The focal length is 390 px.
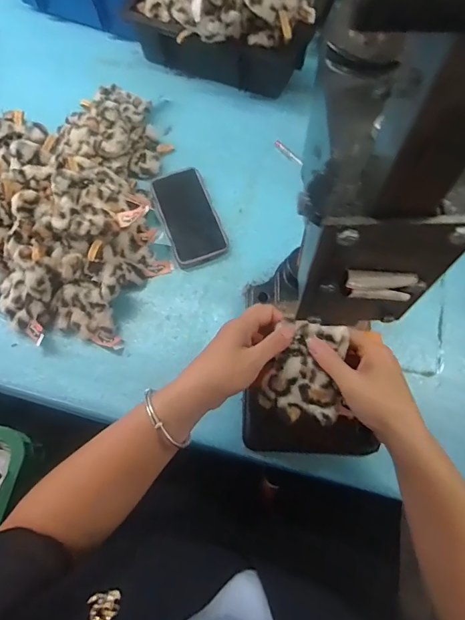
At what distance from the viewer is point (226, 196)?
627 millimetres

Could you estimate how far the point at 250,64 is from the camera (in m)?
0.663

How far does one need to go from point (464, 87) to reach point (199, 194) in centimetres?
52.4

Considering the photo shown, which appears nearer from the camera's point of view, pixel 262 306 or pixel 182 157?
pixel 262 306

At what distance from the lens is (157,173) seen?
2.112ft

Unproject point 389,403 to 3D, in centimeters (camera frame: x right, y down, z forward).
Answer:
(15.0, 9.0, 37.7)

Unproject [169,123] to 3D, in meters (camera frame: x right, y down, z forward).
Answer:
(-0.111, -0.328, 0.692)

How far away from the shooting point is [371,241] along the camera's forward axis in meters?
0.196

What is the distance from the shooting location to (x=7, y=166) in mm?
605

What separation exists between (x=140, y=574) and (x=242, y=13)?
733 millimetres

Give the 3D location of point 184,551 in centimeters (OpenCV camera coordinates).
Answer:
(-4.4, 22.4, 36.5)

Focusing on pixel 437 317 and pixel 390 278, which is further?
pixel 437 317

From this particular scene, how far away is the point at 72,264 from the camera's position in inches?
20.52

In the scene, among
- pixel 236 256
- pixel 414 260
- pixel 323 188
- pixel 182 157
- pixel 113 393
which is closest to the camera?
pixel 323 188

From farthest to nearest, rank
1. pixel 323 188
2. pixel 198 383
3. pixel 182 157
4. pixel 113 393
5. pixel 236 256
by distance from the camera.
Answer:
pixel 182 157 > pixel 236 256 > pixel 113 393 > pixel 198 383 > pixel 323 188

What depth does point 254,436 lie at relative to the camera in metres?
0.473

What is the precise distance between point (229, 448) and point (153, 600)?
198 mm

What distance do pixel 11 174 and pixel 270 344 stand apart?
49.0 centimetres

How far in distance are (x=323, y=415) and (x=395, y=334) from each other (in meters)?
0.192

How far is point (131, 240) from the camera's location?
1.885ft

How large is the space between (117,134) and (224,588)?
1.977ft

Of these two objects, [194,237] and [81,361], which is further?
[194,237]

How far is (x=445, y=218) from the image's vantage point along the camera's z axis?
186 millimetres
